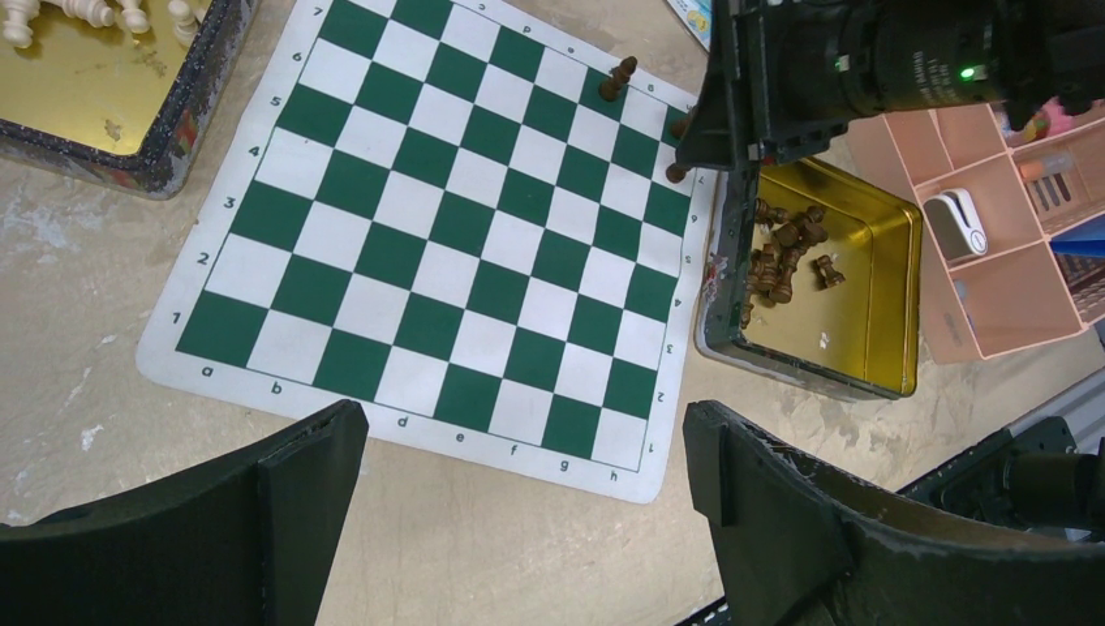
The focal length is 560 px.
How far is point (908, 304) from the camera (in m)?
0.454
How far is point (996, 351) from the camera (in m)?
0.492
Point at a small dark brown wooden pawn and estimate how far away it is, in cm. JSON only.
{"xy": [611, 85], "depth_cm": 42.8}
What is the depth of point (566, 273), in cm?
40.2
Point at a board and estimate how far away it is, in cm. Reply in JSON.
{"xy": [439, 268], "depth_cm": 37.0}
